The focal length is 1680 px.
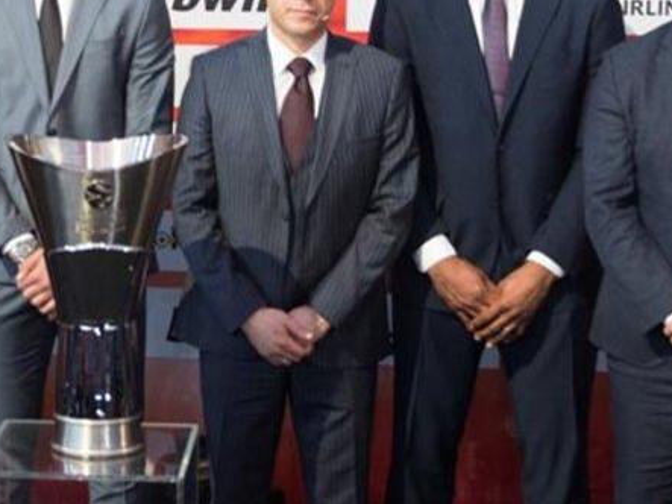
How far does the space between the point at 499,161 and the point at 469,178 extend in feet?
0.25

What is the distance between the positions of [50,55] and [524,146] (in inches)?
42.6

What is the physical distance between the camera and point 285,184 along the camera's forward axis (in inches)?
142

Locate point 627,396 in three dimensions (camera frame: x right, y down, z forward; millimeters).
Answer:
(623, 310, 3723)

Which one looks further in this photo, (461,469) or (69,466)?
(461,469)

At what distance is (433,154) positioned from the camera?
385 centimetres

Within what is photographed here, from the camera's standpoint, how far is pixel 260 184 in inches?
142

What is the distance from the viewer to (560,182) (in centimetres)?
384

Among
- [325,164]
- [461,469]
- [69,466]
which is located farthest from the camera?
[461,469]

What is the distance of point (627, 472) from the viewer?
12.3 feet

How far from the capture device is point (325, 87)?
364cm

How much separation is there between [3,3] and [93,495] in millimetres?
1447

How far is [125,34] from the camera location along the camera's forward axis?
3783 mm

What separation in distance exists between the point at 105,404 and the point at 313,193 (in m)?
0.90

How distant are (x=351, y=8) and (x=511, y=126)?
2.72 ft

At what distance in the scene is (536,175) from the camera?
12.5ft

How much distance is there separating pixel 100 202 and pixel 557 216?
1337mm

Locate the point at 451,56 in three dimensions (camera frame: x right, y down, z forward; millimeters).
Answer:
(259, -440, 3827)

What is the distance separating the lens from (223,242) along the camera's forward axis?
3631mm

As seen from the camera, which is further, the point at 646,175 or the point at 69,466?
the point at 646,175

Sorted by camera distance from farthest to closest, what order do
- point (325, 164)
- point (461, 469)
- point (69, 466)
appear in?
1. point (461, 469)
2. point (325, 164)
3. point (69, 466)

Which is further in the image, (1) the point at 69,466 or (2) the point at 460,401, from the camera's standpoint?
(2) the point at 460,401

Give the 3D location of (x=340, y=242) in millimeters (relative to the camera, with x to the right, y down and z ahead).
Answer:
(9, -22, 3664)
